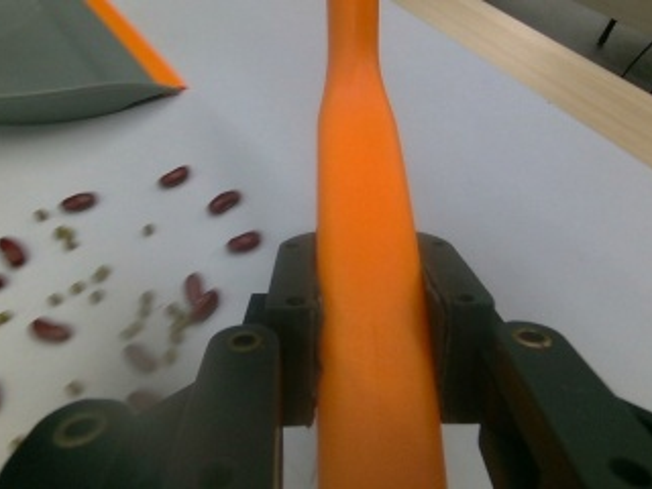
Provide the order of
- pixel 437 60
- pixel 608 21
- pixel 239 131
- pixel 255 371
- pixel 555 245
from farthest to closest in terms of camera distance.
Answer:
pixel 608 21 > pixel 437 60 > pixel 239 131 > pixel 555 245 > pixel 255 371

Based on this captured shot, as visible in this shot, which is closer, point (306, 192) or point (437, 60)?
point (306, 192)

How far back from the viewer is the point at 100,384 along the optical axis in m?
0.168

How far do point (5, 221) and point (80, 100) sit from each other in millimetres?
75

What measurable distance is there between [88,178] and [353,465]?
0.212 m

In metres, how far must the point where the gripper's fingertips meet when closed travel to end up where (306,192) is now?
0.120

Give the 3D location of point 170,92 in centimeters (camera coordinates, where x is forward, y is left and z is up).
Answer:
(26.2, 9.3, 9.1)

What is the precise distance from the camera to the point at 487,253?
0.211 m

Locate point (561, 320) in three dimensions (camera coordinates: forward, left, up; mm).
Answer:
(192, -102, -33)

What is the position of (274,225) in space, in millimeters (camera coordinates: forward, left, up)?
(215, 25, 9)

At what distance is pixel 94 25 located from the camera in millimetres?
292

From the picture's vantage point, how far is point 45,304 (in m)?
0.185

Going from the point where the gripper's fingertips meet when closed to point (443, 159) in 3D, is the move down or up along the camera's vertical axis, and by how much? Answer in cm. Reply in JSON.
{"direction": "up", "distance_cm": 5.3}

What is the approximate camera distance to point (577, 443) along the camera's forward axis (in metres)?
0.049

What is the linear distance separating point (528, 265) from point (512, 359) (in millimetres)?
160

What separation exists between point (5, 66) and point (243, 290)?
22.2cm

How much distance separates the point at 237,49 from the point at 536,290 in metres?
0.237

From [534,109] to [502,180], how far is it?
0.070 meters

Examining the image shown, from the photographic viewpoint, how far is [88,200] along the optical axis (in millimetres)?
214

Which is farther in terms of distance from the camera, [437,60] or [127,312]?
[437,60]

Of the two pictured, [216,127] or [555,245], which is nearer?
[555,245]

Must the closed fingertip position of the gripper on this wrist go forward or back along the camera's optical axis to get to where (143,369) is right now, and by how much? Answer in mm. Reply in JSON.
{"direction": "forward", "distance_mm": 59}

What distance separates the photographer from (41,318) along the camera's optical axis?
18.0 cm

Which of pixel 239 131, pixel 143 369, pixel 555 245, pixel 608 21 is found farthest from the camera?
pixel 608 21

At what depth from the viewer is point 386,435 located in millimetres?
70

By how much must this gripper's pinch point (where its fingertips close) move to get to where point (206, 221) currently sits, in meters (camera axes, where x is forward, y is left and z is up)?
(0.102, 0.066, 0.018)

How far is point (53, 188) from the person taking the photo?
0.221 m
